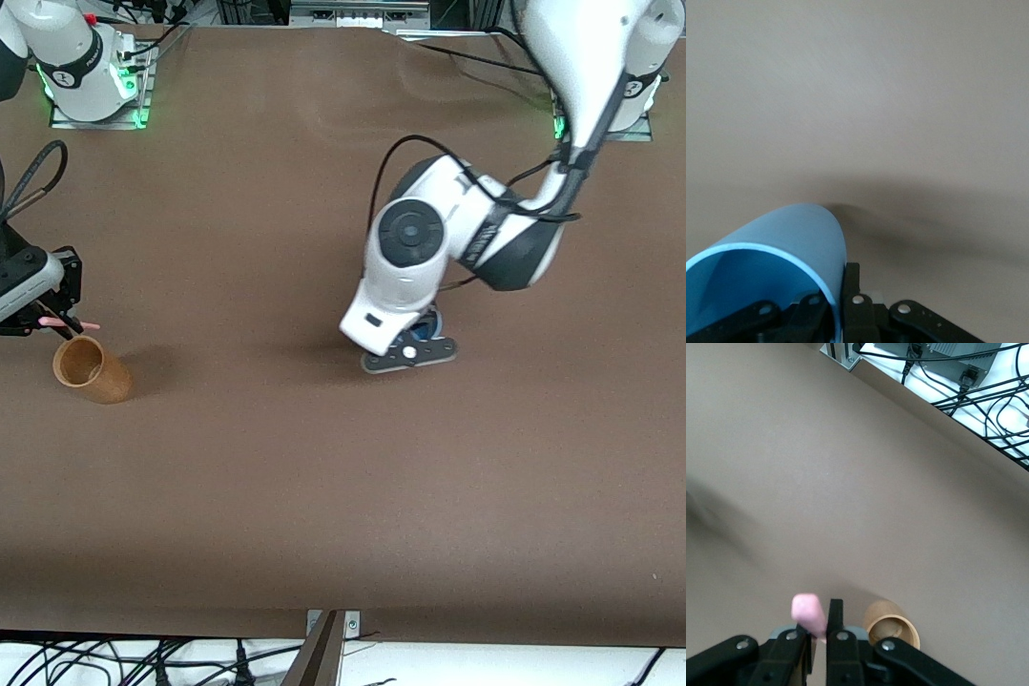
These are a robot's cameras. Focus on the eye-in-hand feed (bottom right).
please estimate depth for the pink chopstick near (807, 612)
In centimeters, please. Depth: 12.6 centimeters.
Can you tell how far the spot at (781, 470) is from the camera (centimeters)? Its depth is about 55.0 centimeters.
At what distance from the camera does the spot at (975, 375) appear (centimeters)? 54.7 centimeters from the camera.
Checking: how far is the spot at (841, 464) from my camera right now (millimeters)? The camera is 549 millimeters from the spot at (841, 464).
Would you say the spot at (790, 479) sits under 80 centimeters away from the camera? yep
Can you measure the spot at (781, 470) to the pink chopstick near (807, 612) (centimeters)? Somewhere around 46.3 centimeters.
